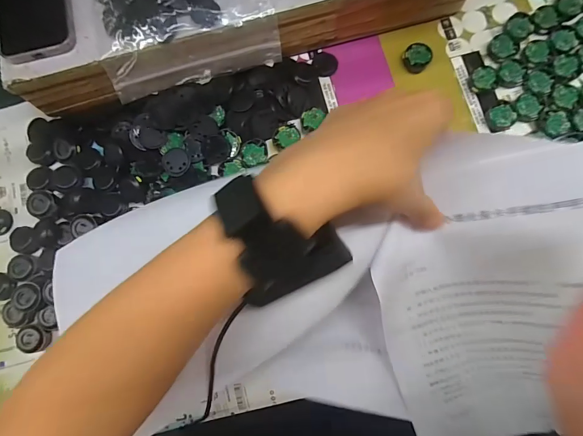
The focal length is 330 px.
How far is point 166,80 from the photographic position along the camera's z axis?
13.49 inches

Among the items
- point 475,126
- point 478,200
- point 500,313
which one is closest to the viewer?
point 478,200

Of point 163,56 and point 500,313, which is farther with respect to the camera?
point 163,56

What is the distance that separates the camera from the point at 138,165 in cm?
35.3

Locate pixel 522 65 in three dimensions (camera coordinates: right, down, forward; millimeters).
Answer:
(250, -164, 386)

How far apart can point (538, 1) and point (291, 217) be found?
0.449 metres

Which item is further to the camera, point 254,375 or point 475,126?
point 475,126

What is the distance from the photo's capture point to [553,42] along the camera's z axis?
388 millimetres

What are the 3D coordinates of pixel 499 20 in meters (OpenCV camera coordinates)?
(0.235, -0.223, 0.404)

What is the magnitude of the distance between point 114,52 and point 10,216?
0.712ft

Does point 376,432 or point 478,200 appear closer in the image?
point 478,200

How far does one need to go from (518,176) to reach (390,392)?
22.8 cm

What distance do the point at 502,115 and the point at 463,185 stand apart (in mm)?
187

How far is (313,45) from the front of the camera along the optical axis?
0.390 metres

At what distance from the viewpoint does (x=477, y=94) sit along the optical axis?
15.13 inches

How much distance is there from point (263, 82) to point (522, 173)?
268mm

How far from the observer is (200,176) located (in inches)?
14.12

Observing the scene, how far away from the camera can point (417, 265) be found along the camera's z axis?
0.270 metres

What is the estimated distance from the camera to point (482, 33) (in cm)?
40.4

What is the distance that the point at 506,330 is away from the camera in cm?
28.0

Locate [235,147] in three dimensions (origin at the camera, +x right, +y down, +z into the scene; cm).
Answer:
(-6.2, -7.6, 36.2)

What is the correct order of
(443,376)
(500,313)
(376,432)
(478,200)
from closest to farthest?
(478,200) → (500,313) → (443,376) → (376,432)

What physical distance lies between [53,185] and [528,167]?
42.9 cm
